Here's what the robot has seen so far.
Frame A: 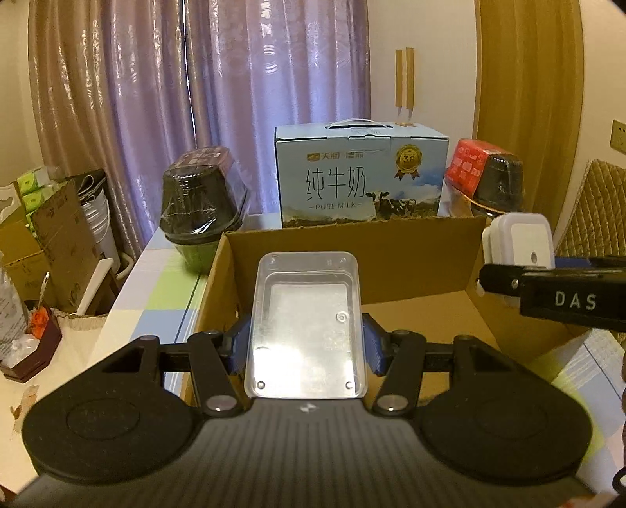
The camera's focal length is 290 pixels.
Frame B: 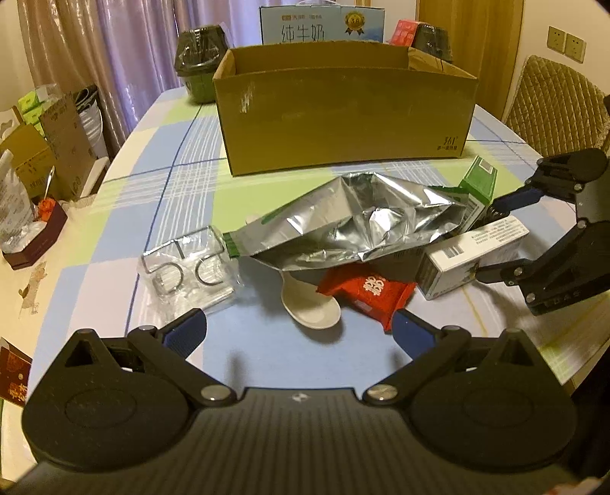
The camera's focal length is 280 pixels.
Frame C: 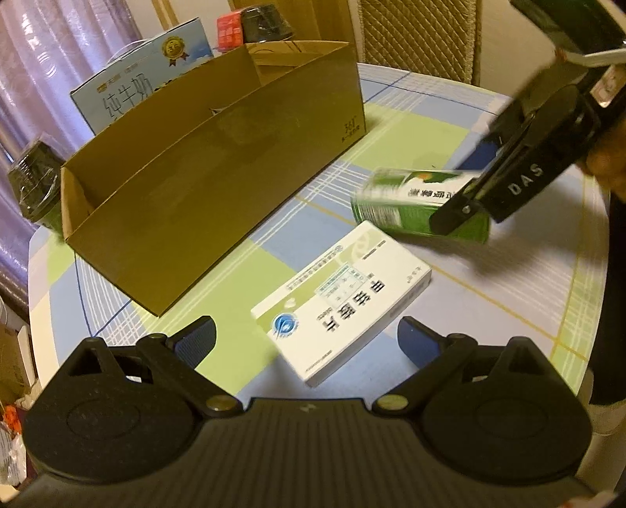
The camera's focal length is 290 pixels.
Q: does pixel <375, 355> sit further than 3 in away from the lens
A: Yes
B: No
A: A
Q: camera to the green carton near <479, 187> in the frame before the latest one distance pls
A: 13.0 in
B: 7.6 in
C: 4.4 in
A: B
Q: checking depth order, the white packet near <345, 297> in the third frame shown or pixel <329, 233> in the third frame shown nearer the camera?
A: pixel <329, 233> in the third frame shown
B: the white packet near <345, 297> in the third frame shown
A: B
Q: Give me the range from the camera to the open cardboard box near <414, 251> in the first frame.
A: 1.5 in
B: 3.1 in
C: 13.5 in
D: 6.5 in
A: C
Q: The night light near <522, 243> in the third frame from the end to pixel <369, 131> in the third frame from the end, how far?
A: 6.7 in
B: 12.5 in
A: B
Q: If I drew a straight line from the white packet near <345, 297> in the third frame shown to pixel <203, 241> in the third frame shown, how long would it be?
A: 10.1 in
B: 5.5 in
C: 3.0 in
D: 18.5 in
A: B
